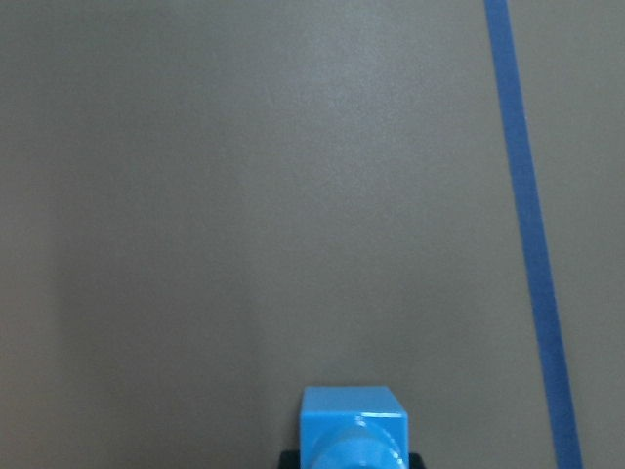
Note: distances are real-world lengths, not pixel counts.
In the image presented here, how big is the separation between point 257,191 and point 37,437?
125 millimetres

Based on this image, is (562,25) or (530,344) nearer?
(530,344)

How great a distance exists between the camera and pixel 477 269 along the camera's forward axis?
0.183 meters

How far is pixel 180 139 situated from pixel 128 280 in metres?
0.062

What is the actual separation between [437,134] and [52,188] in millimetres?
161

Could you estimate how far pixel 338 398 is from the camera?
156 mm

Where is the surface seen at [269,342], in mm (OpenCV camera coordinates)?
(-17, 43, 177)

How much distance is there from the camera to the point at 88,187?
0.184m

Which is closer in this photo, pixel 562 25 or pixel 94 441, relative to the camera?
pixel 94 441

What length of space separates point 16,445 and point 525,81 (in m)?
0.252

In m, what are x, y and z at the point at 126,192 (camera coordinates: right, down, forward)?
(-0.076, -0.016, 0.184)

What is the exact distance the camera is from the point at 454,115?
193 millimetres

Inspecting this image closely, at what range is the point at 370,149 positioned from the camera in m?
0.190

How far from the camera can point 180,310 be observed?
17.8 centimetres

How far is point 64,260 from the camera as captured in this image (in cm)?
17.9

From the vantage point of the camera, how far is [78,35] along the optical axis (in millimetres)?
195

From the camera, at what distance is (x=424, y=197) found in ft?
0.614

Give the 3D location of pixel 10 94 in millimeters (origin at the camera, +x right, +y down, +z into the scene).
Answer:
(-128, -59, 190)

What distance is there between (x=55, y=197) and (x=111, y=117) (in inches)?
1.58

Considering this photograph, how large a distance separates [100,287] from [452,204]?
0.146 metres
